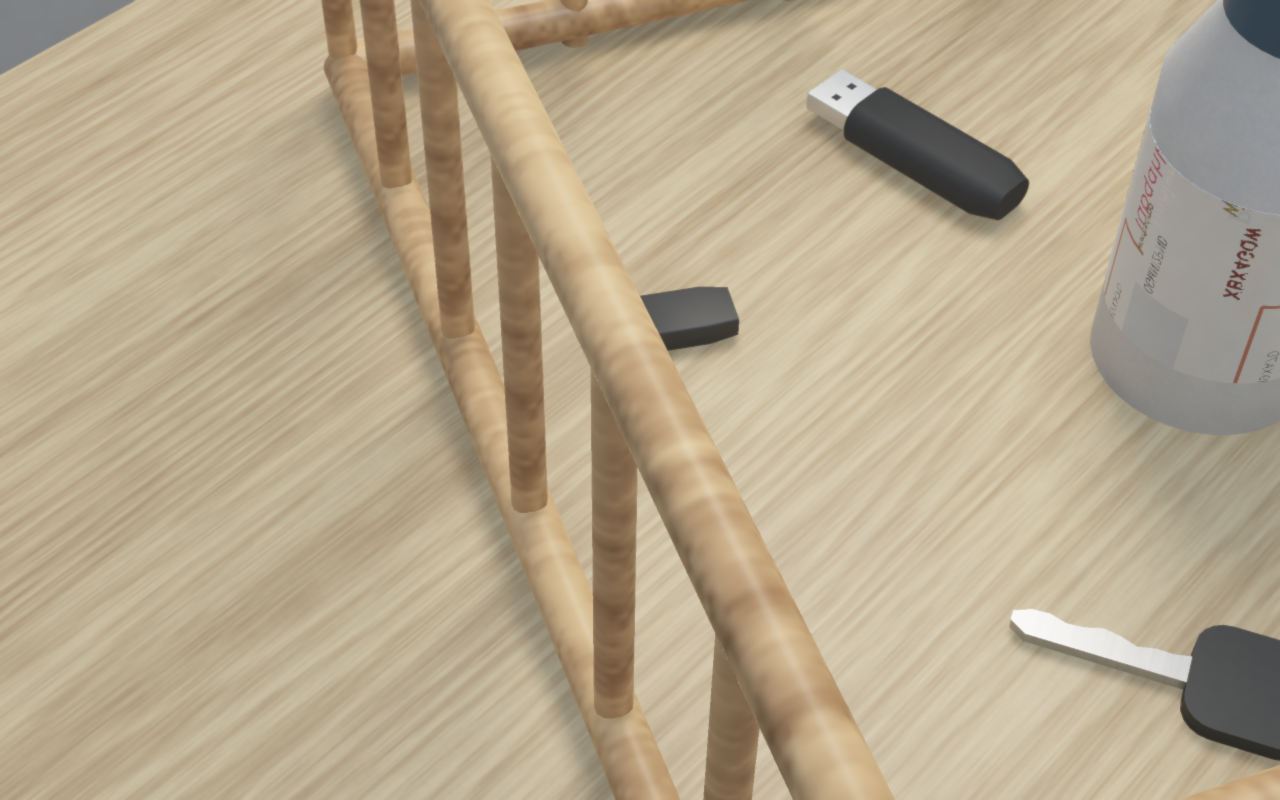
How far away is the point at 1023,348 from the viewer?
0.39 meters

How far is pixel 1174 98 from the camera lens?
334 millimetres

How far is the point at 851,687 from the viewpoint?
1.096 feet

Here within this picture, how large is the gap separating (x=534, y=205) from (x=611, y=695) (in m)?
0.09

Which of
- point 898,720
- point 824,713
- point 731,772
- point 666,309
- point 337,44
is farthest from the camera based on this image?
point 337,44

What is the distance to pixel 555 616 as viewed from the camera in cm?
33.1

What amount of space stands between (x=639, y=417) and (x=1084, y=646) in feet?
0.43

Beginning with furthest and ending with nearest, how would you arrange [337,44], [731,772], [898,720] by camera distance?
[337,44] → [898,720] → [731,772]

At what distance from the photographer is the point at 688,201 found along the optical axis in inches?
16.35

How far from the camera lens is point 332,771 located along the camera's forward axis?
0.32m

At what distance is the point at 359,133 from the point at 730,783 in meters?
0.21

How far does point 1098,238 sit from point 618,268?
0.607 feet

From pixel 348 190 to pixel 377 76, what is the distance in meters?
0.04

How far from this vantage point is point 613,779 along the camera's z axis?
311 millimetres

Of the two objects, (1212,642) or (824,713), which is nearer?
(824,713)

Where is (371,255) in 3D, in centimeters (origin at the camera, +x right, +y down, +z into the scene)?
(-5.6, -3.0, 40.3)

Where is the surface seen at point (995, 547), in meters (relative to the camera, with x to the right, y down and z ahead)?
(0.065, 0.027, 0.354)

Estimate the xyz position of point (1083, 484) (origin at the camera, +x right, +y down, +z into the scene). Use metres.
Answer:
(0.084, 0.016, 0.365)

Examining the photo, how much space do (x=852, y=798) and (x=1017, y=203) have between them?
0.770 ft

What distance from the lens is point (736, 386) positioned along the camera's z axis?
38.0 centimetres

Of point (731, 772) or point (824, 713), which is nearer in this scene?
point (824, 713)

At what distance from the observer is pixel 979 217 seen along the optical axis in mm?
413

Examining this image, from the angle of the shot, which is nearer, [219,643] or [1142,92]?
[219,643]
